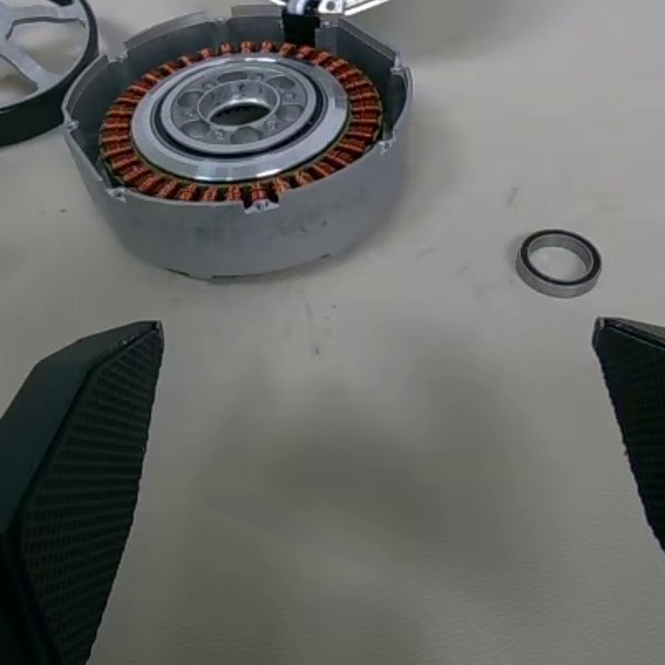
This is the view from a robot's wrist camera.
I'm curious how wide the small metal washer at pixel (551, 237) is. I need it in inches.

0.7 inches

